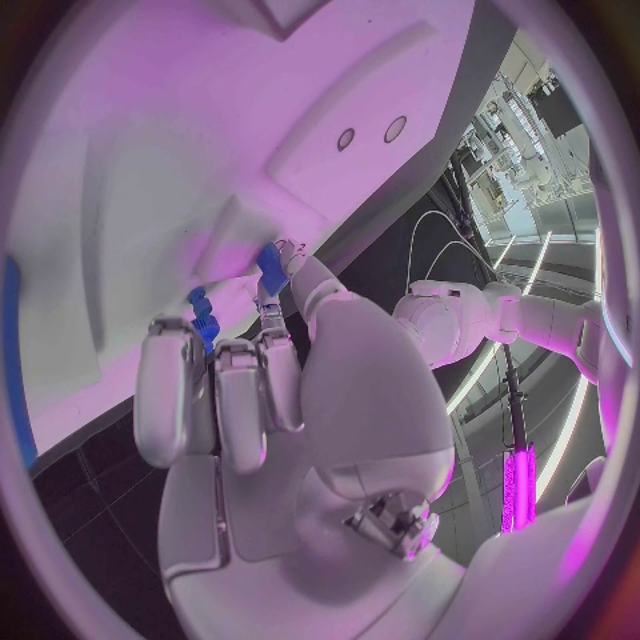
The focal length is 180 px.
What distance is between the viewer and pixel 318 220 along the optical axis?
0.532ft

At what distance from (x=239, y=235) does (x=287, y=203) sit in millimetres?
36

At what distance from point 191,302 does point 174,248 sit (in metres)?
0.050

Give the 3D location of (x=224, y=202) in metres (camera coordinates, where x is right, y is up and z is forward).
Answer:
(-0.043, 0.046, 0.074)

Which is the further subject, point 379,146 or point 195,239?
point 379,146

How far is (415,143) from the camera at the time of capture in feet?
0.447

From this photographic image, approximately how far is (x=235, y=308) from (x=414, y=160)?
0.274 meters

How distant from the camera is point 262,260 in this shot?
0.124 m

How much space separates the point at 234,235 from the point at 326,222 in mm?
112

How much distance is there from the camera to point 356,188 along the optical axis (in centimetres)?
15.0

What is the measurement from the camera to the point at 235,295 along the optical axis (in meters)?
0.172

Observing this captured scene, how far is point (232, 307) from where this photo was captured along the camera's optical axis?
0.633ft

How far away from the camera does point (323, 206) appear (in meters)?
0.134

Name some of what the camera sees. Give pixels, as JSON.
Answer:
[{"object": "board", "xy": [200, 119]}]

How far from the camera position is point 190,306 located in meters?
0.121

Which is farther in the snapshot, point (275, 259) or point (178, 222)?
point (275, 259)

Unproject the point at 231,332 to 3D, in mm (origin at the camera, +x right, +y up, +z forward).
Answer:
(-131, -17, 270)

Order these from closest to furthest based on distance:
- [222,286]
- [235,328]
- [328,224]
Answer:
[222,286]
[328,224]
[235,328]
